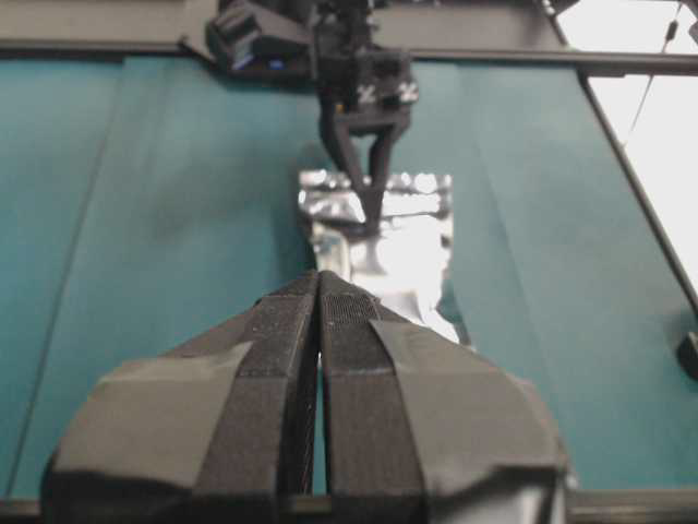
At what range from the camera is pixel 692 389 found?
461 millimetres

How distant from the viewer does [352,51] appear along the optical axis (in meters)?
0.457

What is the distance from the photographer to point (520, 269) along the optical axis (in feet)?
1.735

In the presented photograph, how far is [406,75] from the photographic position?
1.534 ft

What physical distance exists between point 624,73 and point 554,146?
17.9 centimetres

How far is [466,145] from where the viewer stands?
0.630 meters

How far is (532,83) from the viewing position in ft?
2.346

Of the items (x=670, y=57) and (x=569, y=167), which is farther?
(x=670, y=57)

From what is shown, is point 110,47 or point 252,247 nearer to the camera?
point 252,247

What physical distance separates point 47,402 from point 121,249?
0.435 ft

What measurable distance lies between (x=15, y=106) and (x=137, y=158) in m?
0.149

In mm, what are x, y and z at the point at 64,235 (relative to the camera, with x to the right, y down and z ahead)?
(-207, -17, 528)

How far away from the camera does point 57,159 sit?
590 mm

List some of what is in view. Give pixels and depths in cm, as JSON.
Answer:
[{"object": "bag", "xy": [393, 236], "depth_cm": 52.2}]

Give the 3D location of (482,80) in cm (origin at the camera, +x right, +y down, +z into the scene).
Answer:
(15.0, -18.1, 71.1)

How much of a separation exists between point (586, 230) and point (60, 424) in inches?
16.39

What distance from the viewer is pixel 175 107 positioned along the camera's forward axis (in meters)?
0.643

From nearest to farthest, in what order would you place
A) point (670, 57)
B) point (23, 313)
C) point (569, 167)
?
point (23, 313) → point (569, 167) → point (670, 57)
